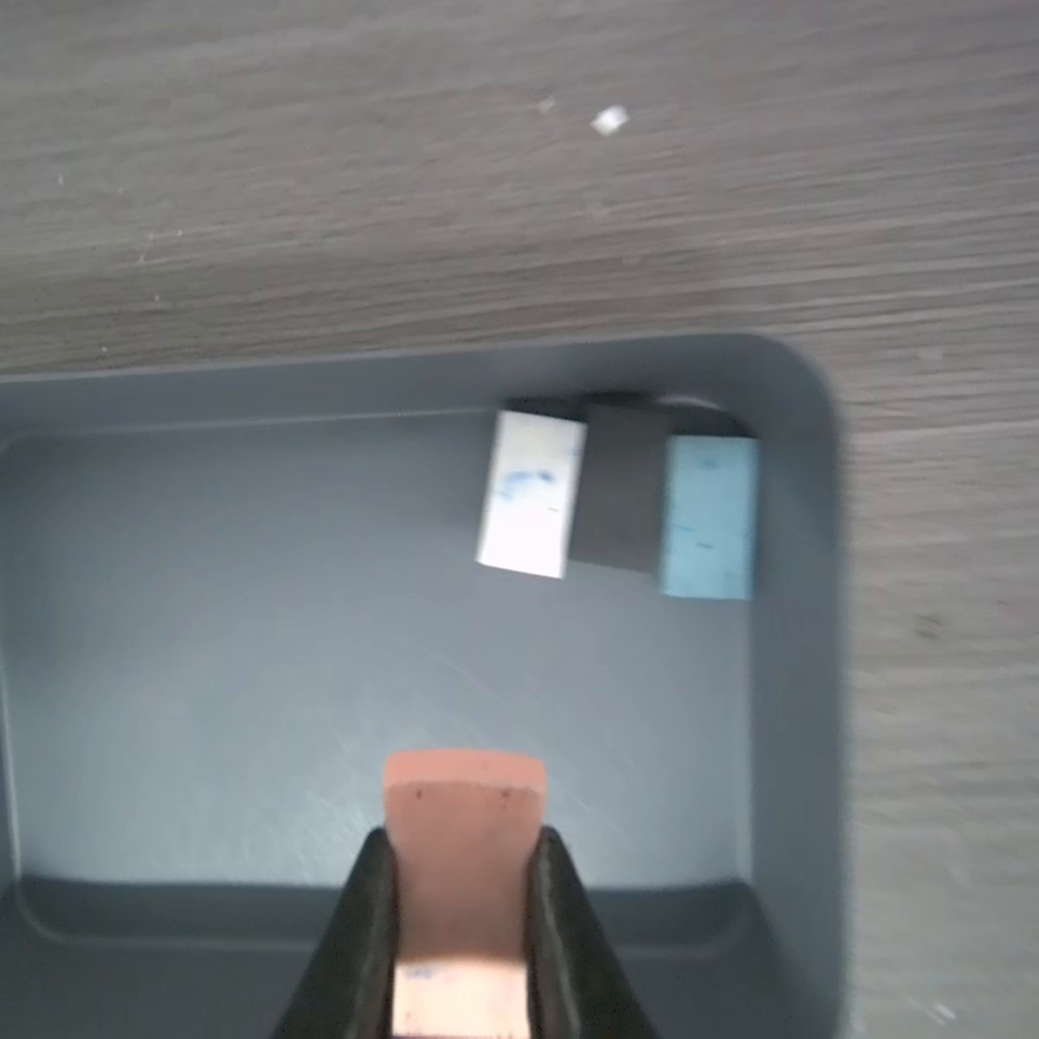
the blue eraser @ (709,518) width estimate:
1.0 inches
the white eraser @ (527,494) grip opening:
1.0 inches
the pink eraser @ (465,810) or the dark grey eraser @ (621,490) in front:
the pink eraser
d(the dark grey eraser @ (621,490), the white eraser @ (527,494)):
1.1 inches
